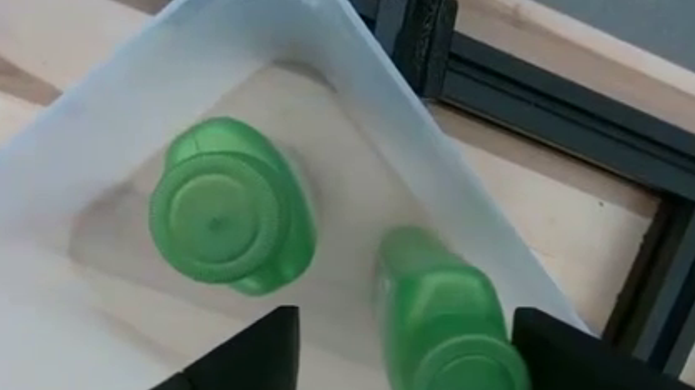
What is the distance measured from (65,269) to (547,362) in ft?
0.54

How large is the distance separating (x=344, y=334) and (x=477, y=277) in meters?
0.10

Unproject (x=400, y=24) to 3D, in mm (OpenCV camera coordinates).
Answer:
(15, -49, 159)

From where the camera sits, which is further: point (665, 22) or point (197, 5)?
point (665, 22)

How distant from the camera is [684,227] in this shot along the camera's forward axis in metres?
0.18

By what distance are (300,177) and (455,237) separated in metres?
0.06

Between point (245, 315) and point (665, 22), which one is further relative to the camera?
point (665, 22)

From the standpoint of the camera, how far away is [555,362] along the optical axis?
84 mm

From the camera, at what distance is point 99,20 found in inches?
7.16

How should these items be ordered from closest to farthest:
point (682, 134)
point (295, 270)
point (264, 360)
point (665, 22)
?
point (264, 360), point (295, 270), point (682, 134), point (665, 22)

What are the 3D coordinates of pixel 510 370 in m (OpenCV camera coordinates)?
(0.027, 0.029, 0.088)

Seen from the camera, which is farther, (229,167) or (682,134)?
(682,134)

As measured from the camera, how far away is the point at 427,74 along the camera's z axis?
0.16 metres

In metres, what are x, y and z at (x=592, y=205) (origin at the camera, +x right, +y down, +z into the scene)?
(0.087, 0.004, 0.190)

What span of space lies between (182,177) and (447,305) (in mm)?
52

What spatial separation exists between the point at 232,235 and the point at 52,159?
0.12 m

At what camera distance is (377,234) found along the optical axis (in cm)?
18.7

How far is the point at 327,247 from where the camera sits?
0.19 metres

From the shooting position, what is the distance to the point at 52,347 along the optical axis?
18.7cm

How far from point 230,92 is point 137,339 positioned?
91 mm

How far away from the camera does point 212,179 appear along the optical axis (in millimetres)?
88

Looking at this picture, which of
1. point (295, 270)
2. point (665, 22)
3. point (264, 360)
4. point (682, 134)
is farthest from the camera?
point (665, 22)

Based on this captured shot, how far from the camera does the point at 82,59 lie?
18.2 cm
